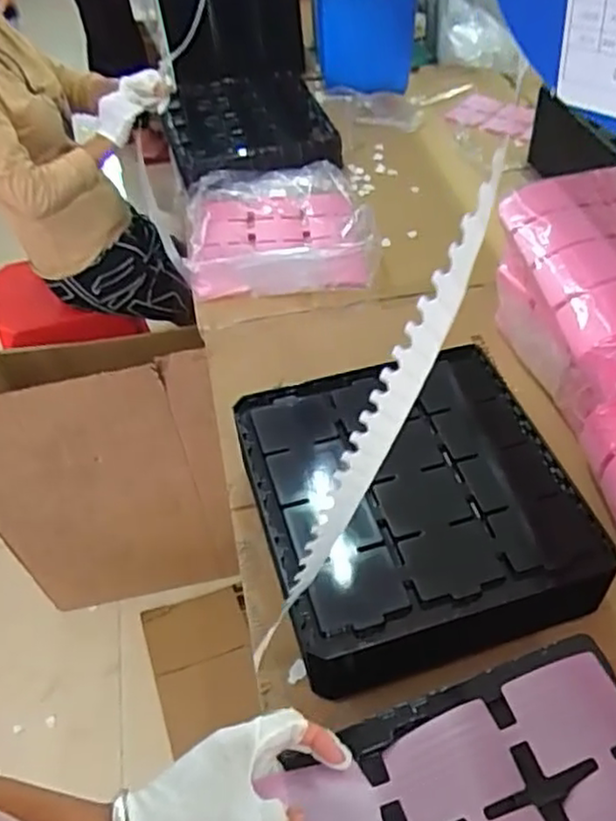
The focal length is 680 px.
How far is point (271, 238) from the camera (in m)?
1.25
